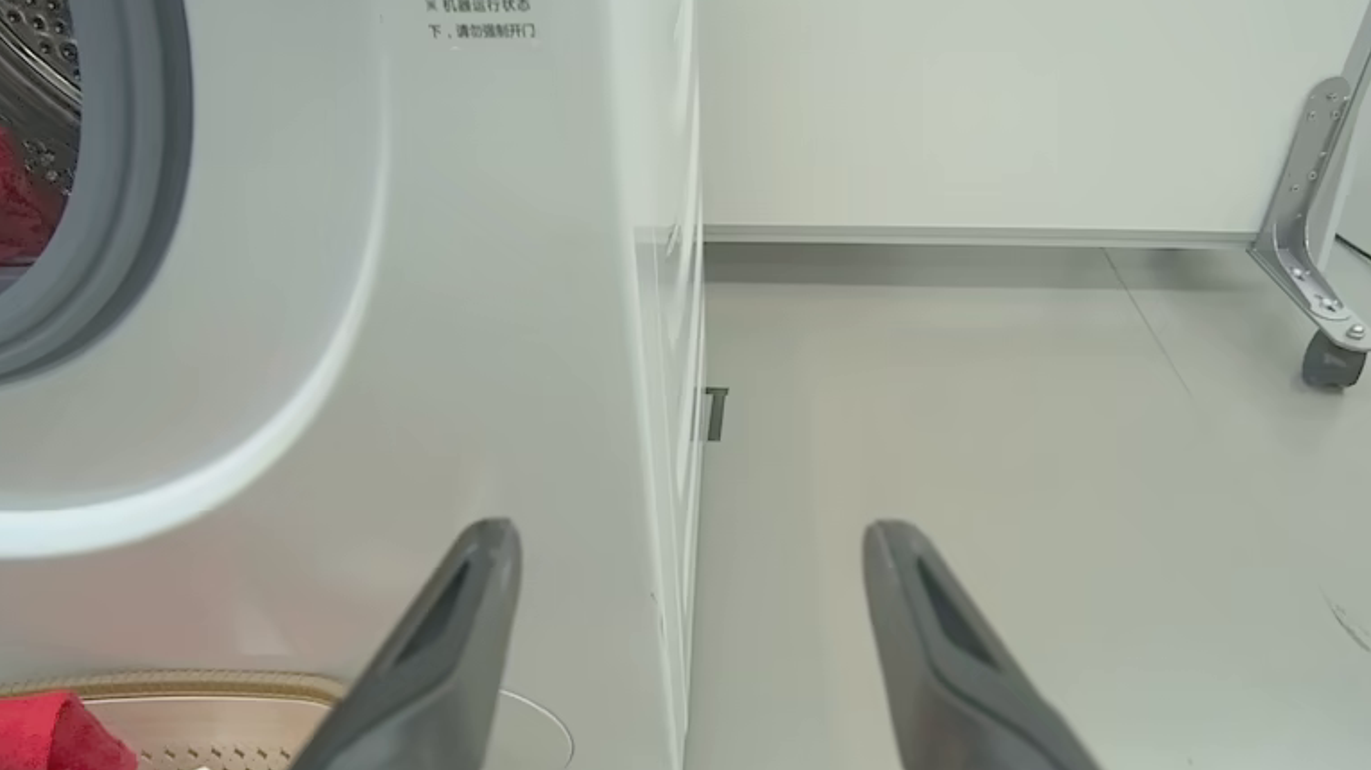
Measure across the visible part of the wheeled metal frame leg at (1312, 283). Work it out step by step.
Real span ≈ 23.3 cm
Endpoints: (1296, 130), (1324, 388)
Span in the image = √((1324 - 1296)² + (388 - 130)²) = 260 px
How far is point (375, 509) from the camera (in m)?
0.323
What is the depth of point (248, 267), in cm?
28.0
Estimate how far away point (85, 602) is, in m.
0.369
